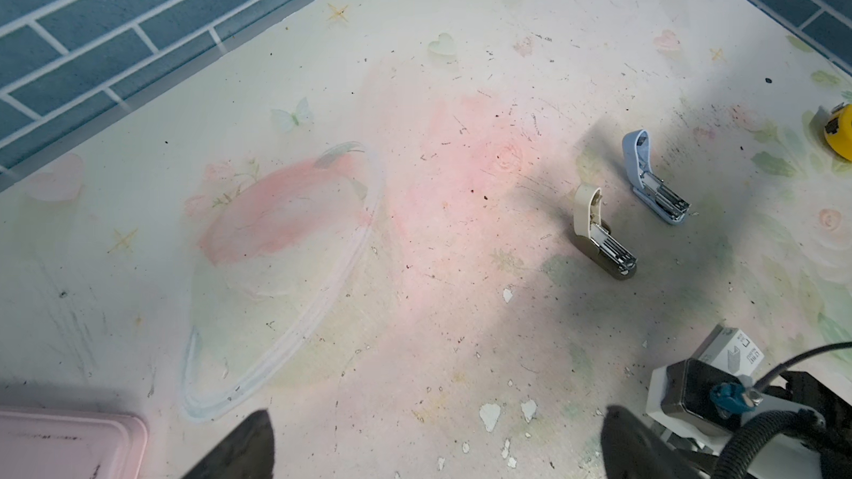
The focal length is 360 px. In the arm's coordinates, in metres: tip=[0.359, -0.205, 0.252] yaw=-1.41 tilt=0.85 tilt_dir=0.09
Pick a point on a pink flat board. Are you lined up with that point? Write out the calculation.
Pink flat board: at (29, 454)
Spot straight below the gripper: (411, 387)
Gap right in the picture ≈ -0.280 m
Gap up in the picture ≈ -0.038 m
Picture right, in the arm's axes = (cos(yaw), sin(yaw)) = (cos(-1.41), sin(-1.41)) = (0.160, -0.987)
Picture up, in the arm's axes = (-sin(yaw), cos(yaw)) = (0.987, 0.160)
Move = gap right × picture right + gap up × picture up = -0.280 × (0.160, -0.987) + (-0.038) × (0.987, 0.160) = (-0.082, 0.270) m
Target = tip + move = (0.359, -0.205) + (-0.082, 0.270) = (0.277, 0.065) m
Distance to move = √((-0.082)² + 0.270²) = 0.282 m
Lined up (within 0.02 m)? 0.282 ≥ 0.02, so no
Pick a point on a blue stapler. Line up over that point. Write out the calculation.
Blue stapler: at (655, 182)
Spot straight below the gripper: (411, 387)
Gap right in the picture ≈ 0.258 m
Gap up in the picture ≈ 0.183 m
Picture right, in the arm's axes = (cos(yaw), sin(yaw)) = (cos(-1.41), sin(-1.41)) = (0.160, -0.987)
Picture up, in the arm's axes = (-sin(yaw), cos(yaw)) = (0.987, 0.160)
Move = gap right × picture right + gap up × picture up = 0.258 × (0.160, -0.987) + 0.183 × (0.987, 0.160) = (0.222, -0.225) m
Target = tip + move = (0.359, -0.205) + (0.222, -0.225) = (0.581, -0.430) m
Distance to move = √(0.222² + (-0.225)²) = 0.316 m
Lined up to begin with (within 0.02 m)? 0.316 ≥ 0.02, so no
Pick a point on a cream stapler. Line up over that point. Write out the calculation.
Cream stapler: at (599, 235)
Spot straight below the gripper: (411, 387)
Gap right in the picture ≈ 0.185 m
Gap up in the picture ≈ 0.127 m
Picture right, in the arm's axes = (cos(yaw), sin(yaw)) = (cos(-1.41), sin(-1.41)) = (0.160, -0.987)
Picture up, in the arm's axes = (-sin(yaw), cos(yaw)) = (0.987, 0.160)
Move = gap right × picture right + gap up × picture up = 0.185 × (0.160, -0.987) + 0.127 × (0.987, 0.160) = (0.155, -0.162) m
Target = tip + move = (0.359, -0.205) + (0.155, -0.162) = (0.514, -0.367) m
Distance to move = √(0.155² + (-0.162)²) = 0.224 m
Lined up to begin with (within 0.02 m)? 0.224 ≥ 0.02, so no
